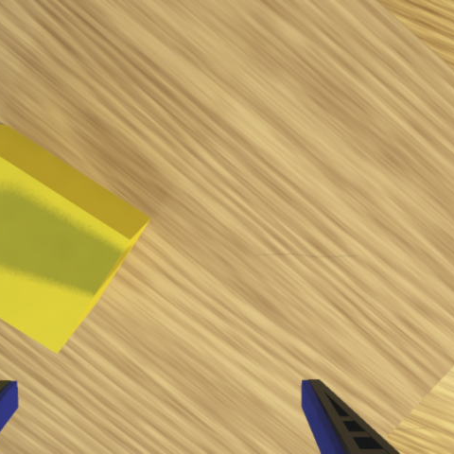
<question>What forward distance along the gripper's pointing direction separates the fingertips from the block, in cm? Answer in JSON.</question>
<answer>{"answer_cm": 3.3}</answer>
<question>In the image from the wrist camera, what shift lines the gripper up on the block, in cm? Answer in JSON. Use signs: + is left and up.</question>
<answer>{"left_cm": 4.8, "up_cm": 3.9}</answer>
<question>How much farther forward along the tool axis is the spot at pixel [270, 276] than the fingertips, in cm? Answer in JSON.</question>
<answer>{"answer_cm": 9.1}</answer>
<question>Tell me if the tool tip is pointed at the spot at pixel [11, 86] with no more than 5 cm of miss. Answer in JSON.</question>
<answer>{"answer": false}</answer>
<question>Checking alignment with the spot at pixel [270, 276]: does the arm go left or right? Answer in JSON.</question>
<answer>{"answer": "right"}</answer>
